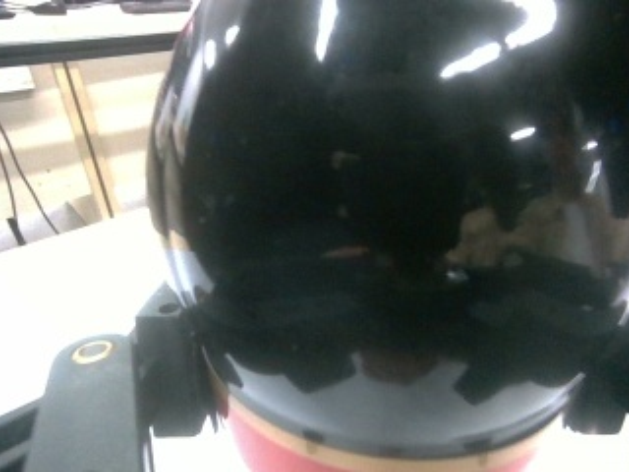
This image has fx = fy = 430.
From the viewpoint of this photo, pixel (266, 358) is 2.5 in away.
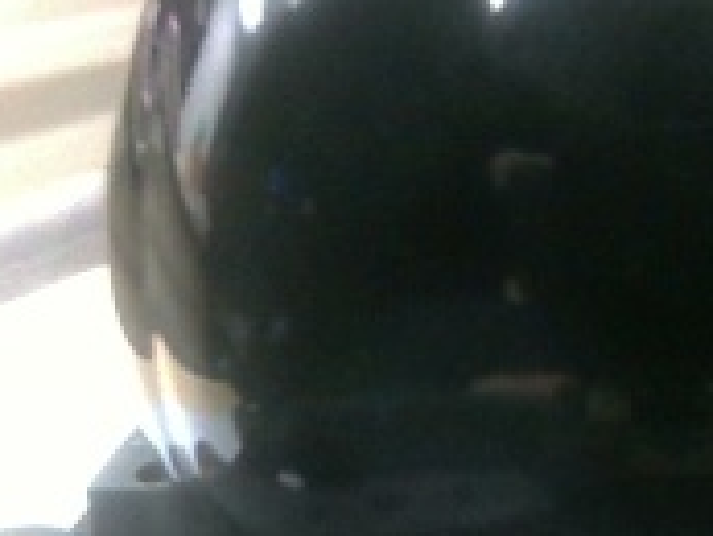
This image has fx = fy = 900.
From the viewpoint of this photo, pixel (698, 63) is 1.9 in away.
